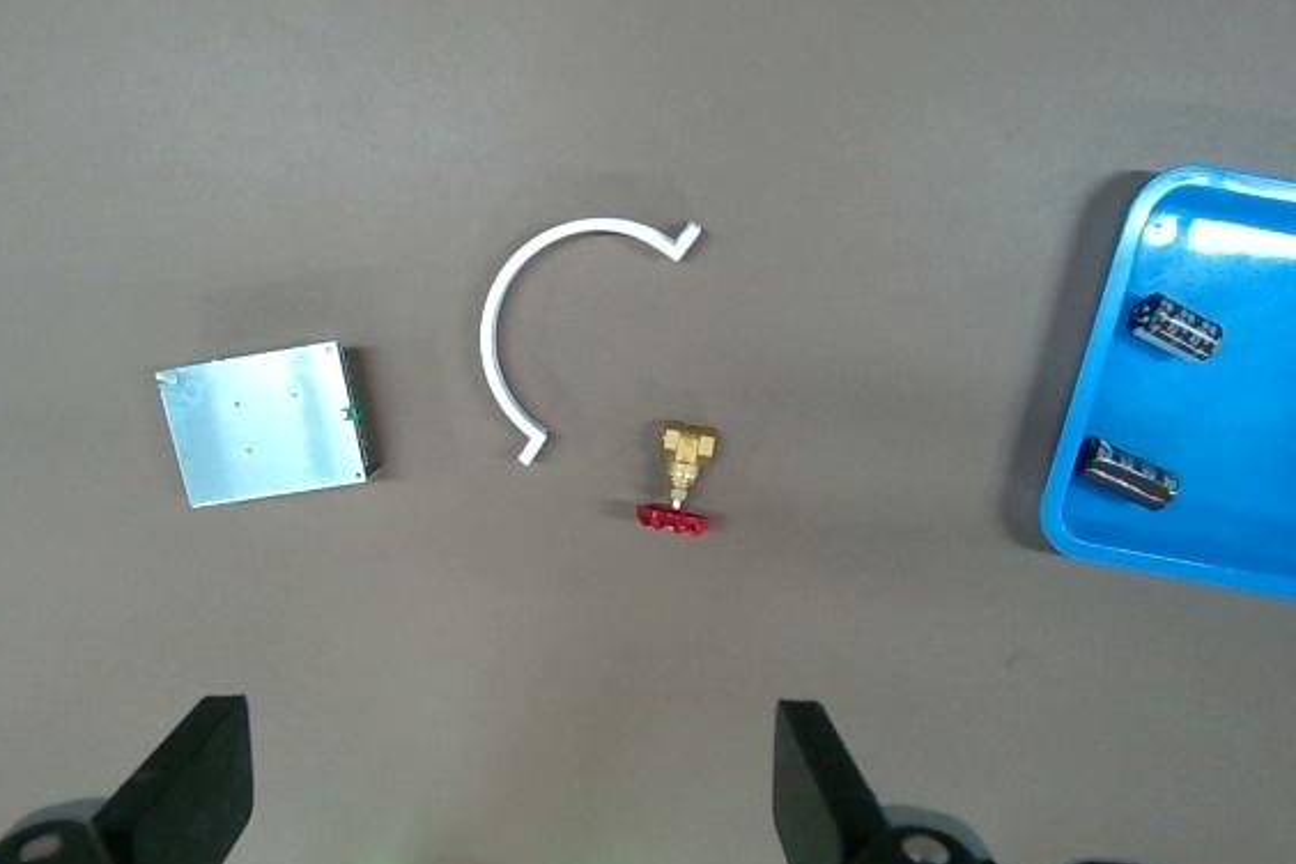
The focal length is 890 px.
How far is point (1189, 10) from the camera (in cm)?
55.9
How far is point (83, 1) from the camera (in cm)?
59.2
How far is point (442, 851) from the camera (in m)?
0.708
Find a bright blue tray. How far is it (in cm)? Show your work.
Location: (1212, 230)
Edges: (1164, 573), (1239, 173)
Apparent size = sqrt((1239 - 1164)^2 + (573 - 173)^2) = 407 px
Real size ≈ 26.3 cm
Depth = focal length * real size / apparent size = 890 * 26.3 / 407 = 57.5 cm
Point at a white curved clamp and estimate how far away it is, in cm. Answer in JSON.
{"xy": [669, 247], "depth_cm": 58.3}
